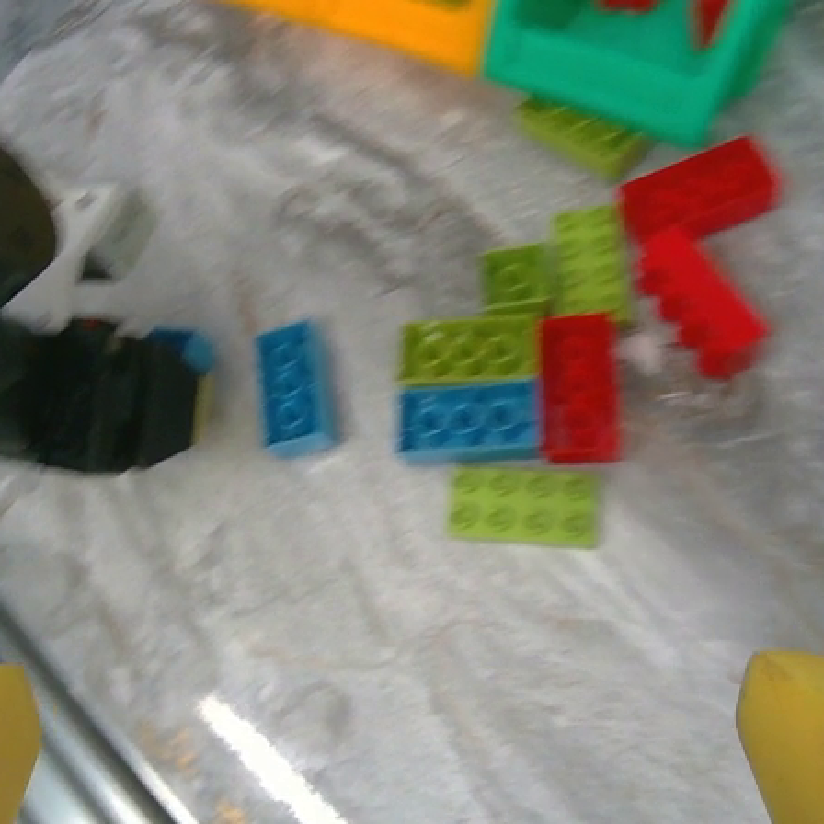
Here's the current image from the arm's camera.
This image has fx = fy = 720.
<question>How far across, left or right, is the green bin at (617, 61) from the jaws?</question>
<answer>right by 11.1 cm</answer>
